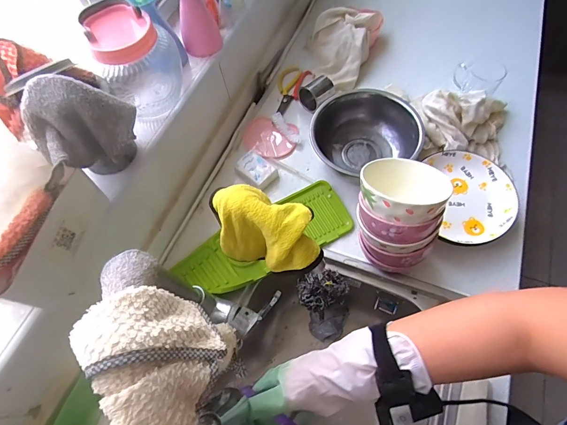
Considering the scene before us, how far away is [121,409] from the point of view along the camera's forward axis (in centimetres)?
21.6

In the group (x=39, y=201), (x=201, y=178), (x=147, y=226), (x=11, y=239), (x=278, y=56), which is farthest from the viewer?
(x=278, y=56)

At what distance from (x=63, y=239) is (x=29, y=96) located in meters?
0.157

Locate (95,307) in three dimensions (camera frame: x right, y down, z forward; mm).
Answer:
(-128, 65, 241)

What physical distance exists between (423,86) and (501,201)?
0.323 m

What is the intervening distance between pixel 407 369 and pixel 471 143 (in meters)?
0.502

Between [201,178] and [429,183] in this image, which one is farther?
[201,178]

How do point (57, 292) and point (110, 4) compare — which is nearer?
point (57, 292)

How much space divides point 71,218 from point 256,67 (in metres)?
0.506

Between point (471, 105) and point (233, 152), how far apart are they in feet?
1.514

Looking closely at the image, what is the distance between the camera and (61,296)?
43.4 cm

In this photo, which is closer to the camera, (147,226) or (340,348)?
(340,348)

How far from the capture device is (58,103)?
1.227ft

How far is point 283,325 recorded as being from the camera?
0.732 metres

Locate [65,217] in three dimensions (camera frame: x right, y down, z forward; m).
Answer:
(-0.251, 0.006, 0.412)

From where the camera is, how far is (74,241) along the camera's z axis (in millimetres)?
427

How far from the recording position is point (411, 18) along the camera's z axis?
951mm

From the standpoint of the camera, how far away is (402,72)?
0.808 m

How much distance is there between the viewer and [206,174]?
683mm

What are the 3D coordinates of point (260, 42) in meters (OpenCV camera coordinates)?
(-0.048, -0.362, 0.738)

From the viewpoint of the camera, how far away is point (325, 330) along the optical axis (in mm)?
682

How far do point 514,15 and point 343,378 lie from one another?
37.14 inches

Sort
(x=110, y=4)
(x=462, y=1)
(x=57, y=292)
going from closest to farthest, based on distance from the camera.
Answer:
(x=57, y=292) → (x=110, y=4) → (x=462, y=1)
